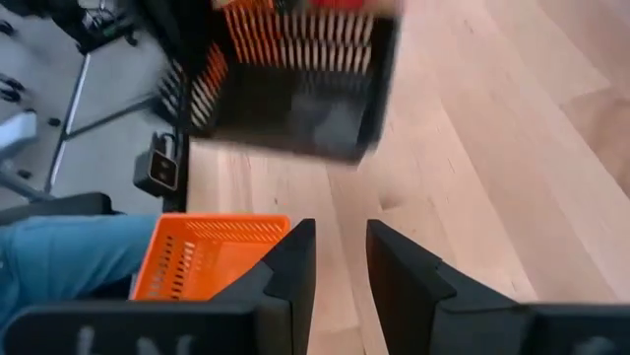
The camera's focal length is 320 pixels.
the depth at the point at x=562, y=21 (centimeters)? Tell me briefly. It's about 33.6 centimeters away.
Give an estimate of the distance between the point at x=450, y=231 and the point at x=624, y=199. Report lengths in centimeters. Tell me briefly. Somewhere around 13.0 centimeters.
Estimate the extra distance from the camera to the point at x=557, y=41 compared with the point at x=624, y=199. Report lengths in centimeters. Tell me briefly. The point at x=557, y=41 sits 8.0 centimeters further back.
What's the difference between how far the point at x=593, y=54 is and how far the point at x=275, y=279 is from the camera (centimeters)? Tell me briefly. About 24.6 centimeters further away.
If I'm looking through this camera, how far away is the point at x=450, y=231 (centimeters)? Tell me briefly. Roughly 28.6 centimeters from the viewpoint.
